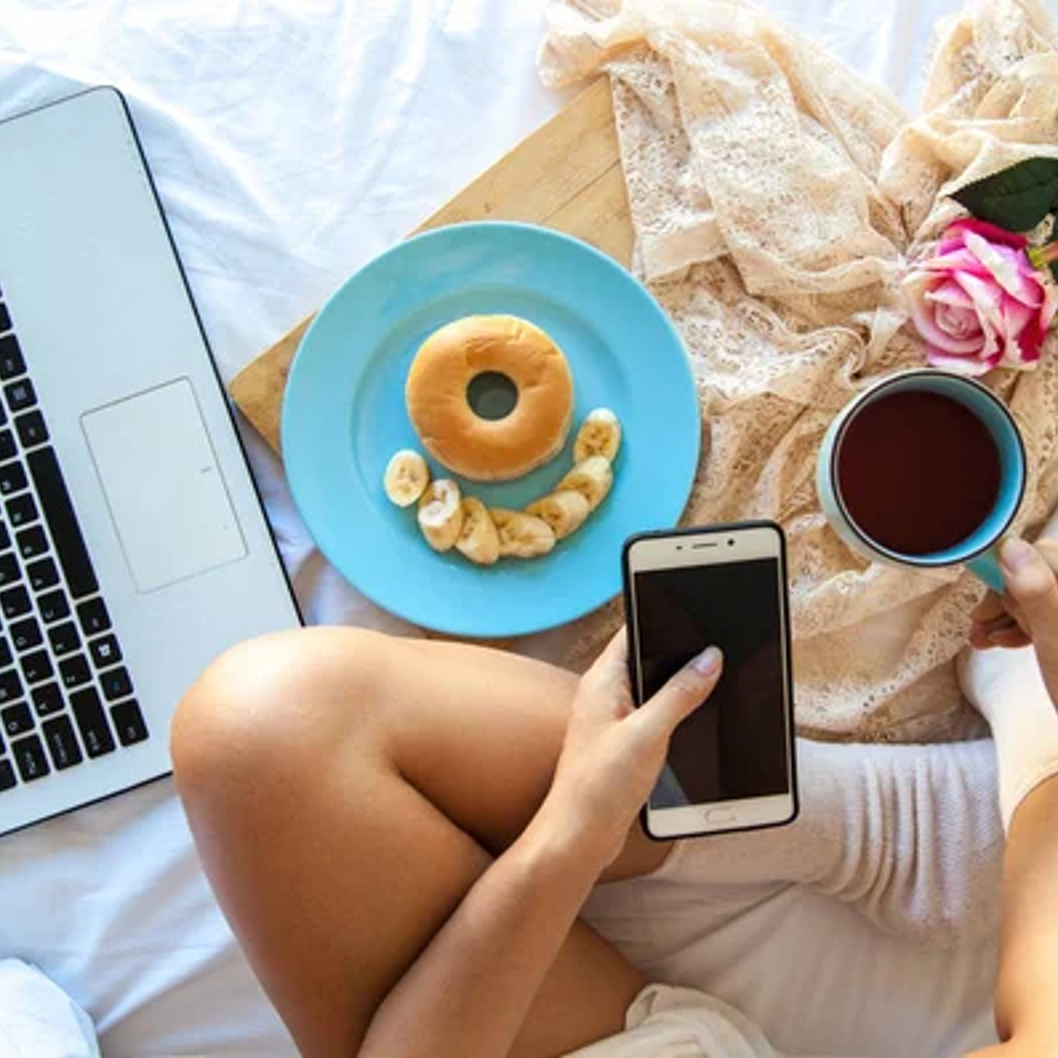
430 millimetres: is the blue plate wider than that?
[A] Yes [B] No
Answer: B
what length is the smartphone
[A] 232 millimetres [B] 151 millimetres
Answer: B
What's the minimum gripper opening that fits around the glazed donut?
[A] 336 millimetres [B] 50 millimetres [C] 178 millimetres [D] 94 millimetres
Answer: D
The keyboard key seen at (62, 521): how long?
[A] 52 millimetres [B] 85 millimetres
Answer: B
